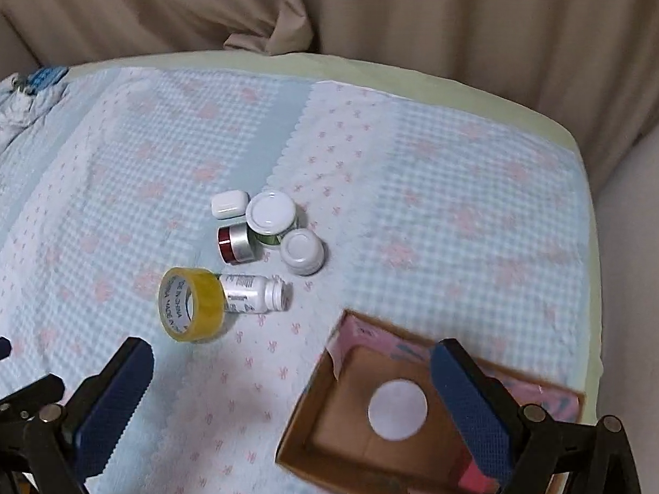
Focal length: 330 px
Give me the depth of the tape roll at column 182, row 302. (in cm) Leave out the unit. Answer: 43.5
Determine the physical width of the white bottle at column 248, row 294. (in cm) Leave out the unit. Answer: 4.7
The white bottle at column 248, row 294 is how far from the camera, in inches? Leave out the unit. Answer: 15.9
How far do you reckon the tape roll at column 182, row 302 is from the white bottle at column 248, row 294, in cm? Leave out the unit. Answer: 10.4
